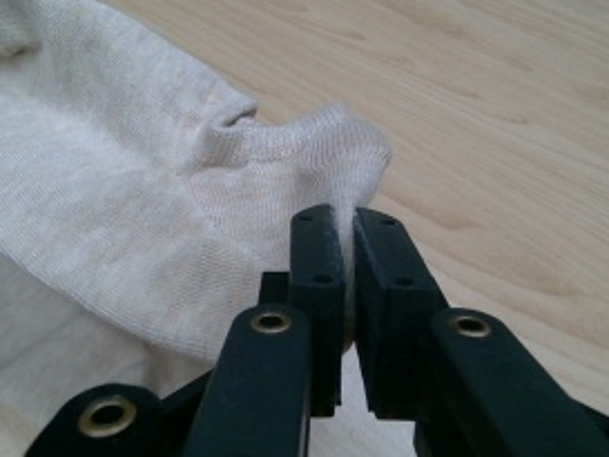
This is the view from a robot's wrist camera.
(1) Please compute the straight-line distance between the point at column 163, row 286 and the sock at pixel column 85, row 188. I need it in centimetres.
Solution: It comes to 3.6 cm.
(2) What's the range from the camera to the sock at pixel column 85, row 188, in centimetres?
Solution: Looks like 11.9 cm.
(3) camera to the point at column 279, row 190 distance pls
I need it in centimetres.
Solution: 11.1 cm, roughly.
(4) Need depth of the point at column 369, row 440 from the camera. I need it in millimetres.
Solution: It's about 154 mm away.
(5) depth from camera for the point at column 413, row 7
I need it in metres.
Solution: Close to 0.355 m.
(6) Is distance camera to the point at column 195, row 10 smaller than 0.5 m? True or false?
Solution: true
